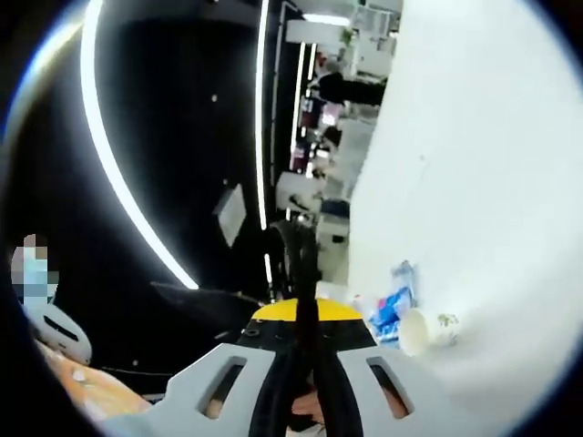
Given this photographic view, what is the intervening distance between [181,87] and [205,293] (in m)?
2.509

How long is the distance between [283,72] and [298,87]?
0.713 metres

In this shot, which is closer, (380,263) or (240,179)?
(380,263)

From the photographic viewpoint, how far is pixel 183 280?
220.9cm

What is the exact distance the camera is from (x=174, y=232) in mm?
2337

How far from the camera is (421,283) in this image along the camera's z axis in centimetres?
31.9

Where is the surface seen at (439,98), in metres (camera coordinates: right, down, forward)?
(0.319, -0.266, 0.305)

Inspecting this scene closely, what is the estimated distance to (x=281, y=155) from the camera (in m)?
4.944

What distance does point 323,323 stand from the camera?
7.7 centimetres

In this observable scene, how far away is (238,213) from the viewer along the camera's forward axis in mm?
3747

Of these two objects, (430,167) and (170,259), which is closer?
(430,167)

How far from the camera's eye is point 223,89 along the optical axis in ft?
8.216

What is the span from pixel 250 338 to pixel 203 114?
305.8 cm

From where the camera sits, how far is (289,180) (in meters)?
4.457

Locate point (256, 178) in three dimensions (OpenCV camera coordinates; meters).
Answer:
(-1.084, -0.808, 4.428)

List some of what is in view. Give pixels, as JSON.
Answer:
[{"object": "black cable", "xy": [299, 257]}, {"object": "paper cup", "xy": [424, 330]}, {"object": "curved light strip", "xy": [109, 164]}, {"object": "blue packet", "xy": [392, 306]}, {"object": "table", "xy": [474, 182]}]

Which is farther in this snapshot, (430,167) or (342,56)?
(342,56)

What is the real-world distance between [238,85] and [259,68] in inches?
32.22
